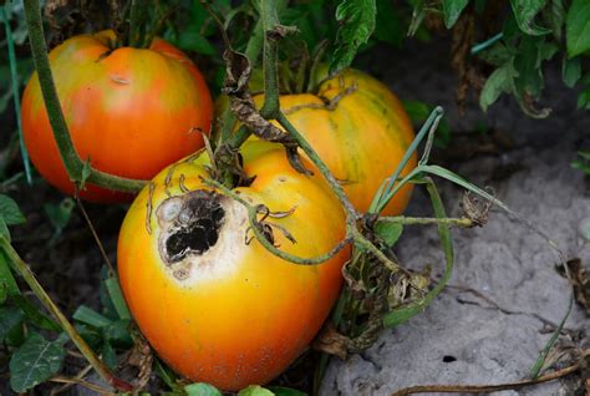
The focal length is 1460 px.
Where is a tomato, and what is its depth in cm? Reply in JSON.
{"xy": [229, 269], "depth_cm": 52.5}
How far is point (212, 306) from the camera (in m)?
0.53
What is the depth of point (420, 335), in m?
0.59
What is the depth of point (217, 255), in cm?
52.8
